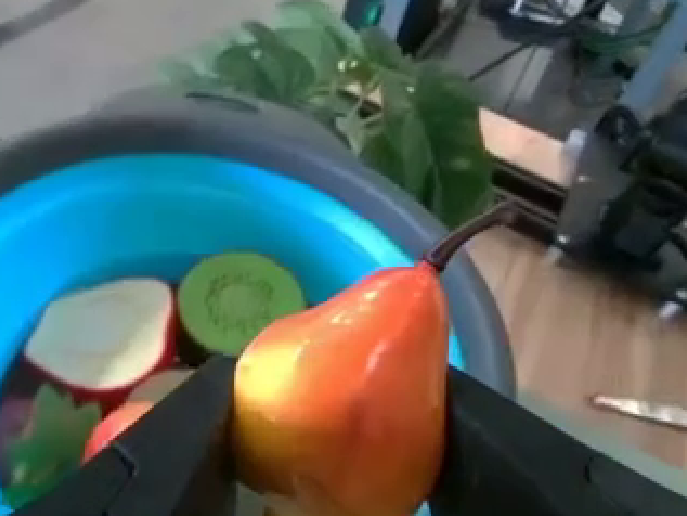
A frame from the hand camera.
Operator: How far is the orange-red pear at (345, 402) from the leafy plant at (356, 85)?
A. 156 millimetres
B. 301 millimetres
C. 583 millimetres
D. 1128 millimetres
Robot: B.
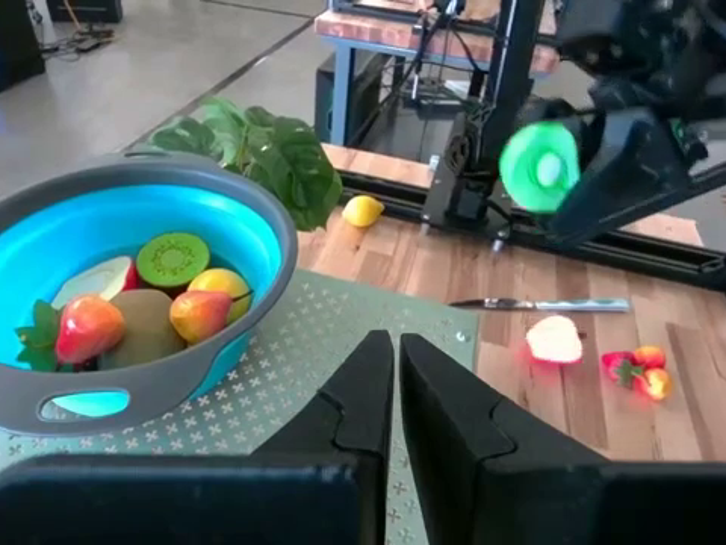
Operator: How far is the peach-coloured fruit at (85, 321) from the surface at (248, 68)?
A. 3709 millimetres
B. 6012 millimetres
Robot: A.
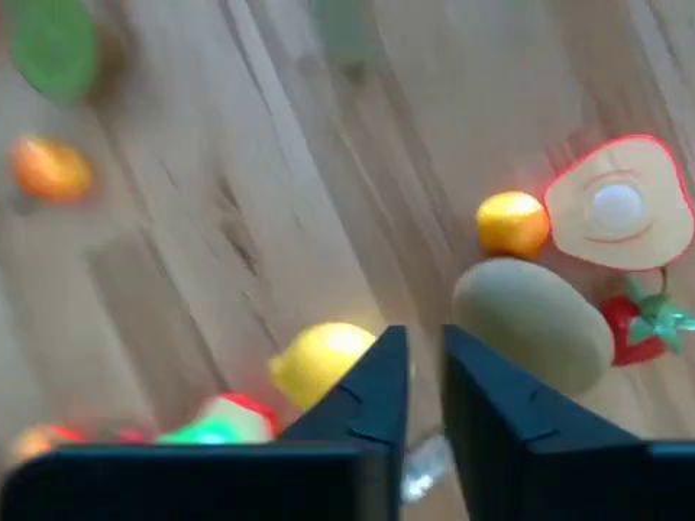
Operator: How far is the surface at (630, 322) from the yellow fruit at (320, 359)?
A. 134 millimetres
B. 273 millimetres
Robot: A.
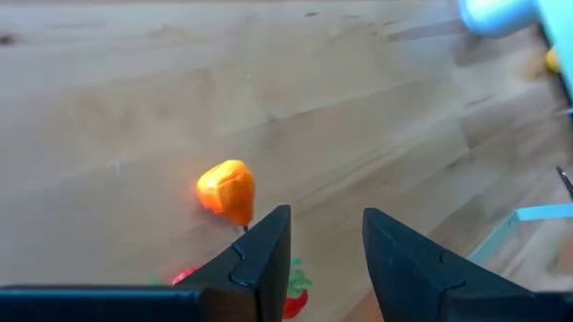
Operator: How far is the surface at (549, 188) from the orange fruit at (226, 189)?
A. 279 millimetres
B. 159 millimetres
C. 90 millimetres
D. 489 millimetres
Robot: D.
